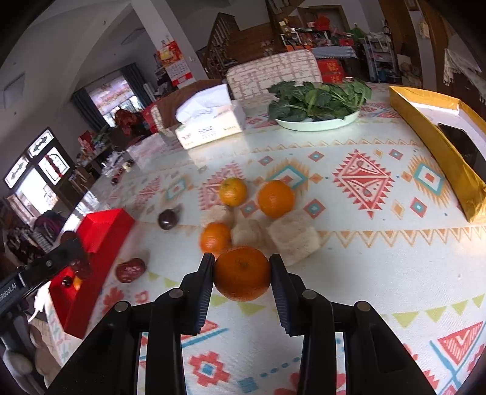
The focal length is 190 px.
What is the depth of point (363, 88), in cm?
20.1
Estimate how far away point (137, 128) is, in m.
3.083
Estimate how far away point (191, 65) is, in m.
1.941
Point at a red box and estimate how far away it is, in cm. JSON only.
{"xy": [114, 225], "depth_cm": 24.6}
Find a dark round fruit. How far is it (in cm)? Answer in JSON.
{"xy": [167, 218], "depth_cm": 22.1}
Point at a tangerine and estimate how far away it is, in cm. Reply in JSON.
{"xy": [242, 269], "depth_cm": 10.5}
